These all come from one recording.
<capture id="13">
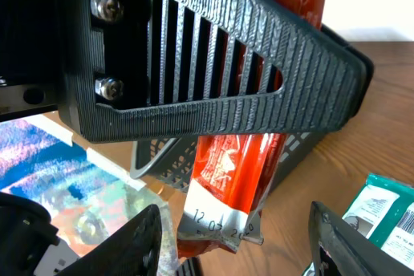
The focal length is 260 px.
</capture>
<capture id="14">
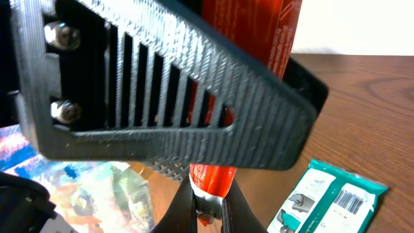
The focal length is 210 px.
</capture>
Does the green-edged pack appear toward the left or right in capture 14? right
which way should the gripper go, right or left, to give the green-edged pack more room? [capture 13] left
